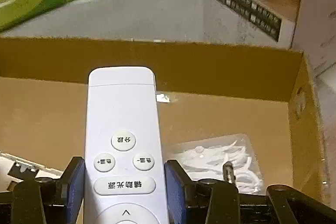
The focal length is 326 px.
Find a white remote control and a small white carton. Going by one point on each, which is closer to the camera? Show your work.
White remote control: pixel (124, 157), depth: about 13.8 cm
Small white carton: pixel (15, 168), depth: about 27.3 cm
Comparison: 13.8 < 27.3
Closer to the camera: white remote control
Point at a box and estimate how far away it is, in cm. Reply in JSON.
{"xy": [126, 57], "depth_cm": 29.7}
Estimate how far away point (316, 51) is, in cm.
27.0
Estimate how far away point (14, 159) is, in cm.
27.9
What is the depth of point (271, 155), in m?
0.249
